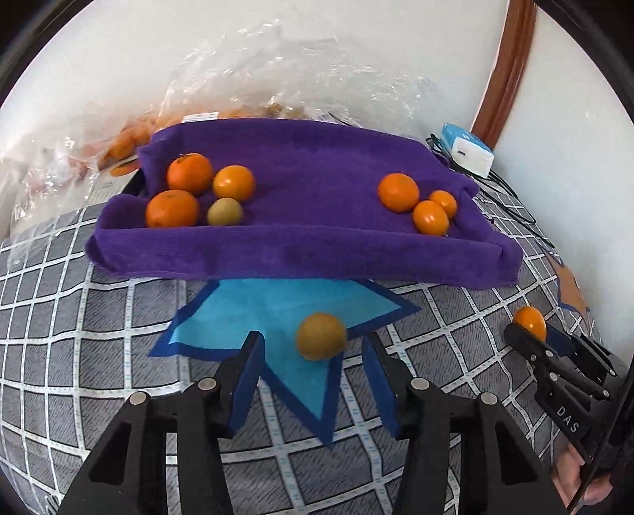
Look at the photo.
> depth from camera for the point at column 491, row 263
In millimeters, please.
about 168 mm
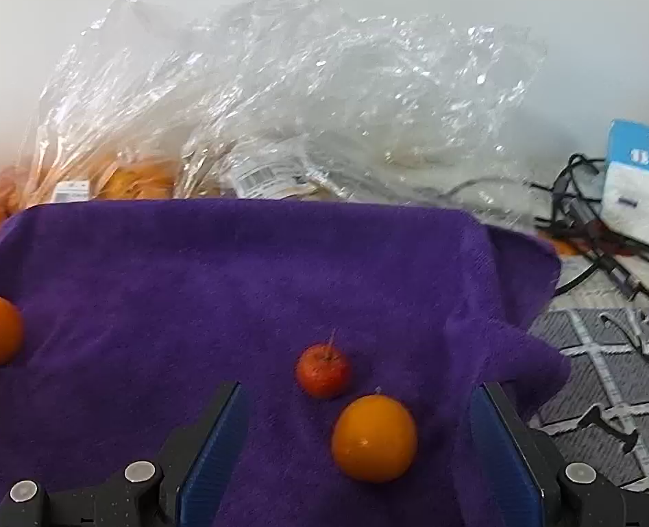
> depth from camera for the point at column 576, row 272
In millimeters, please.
about 232 mm
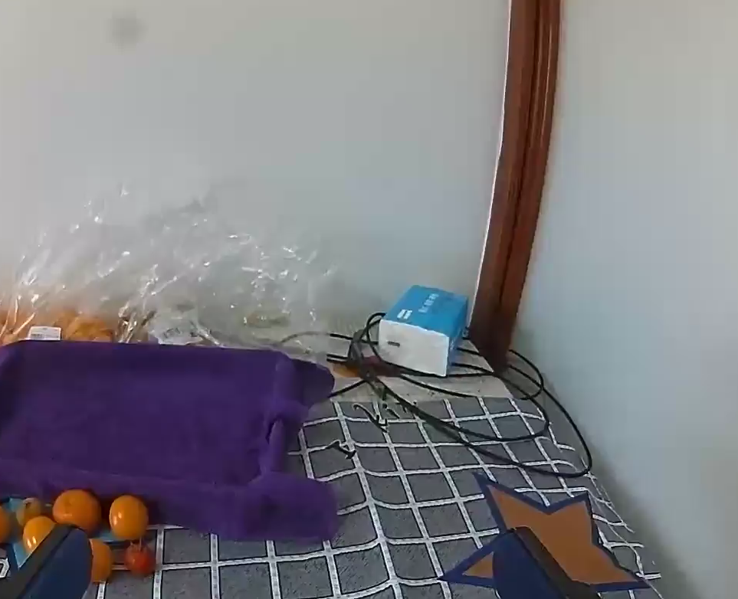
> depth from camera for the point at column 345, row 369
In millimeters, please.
about 555 mm
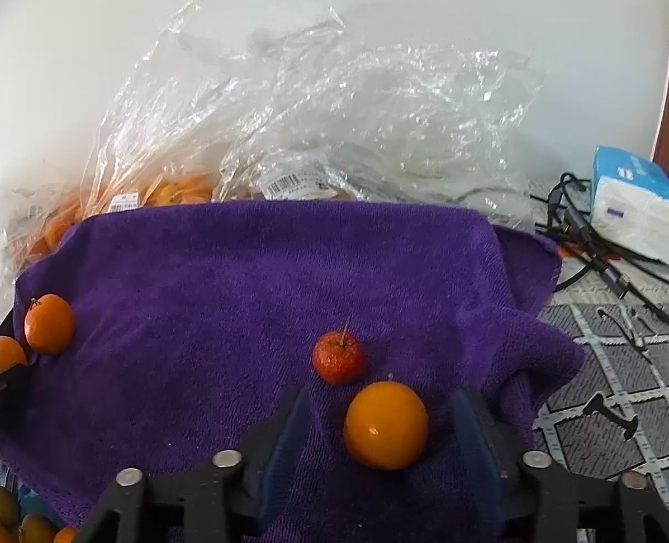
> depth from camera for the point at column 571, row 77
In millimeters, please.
about 269 mm
